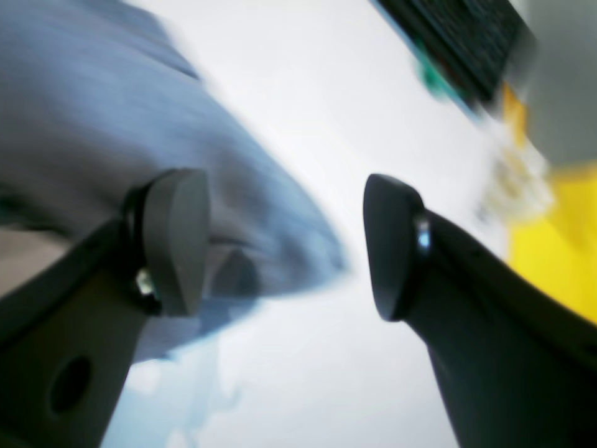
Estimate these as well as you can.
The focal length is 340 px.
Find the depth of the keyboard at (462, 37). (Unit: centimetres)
37.4 cm
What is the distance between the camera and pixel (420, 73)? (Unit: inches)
14.8 in
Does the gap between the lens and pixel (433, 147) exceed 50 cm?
Nope
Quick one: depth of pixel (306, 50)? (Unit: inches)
12.1 in
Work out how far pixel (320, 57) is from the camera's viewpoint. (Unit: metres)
0.315 m
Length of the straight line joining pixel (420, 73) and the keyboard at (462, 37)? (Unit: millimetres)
59 mm
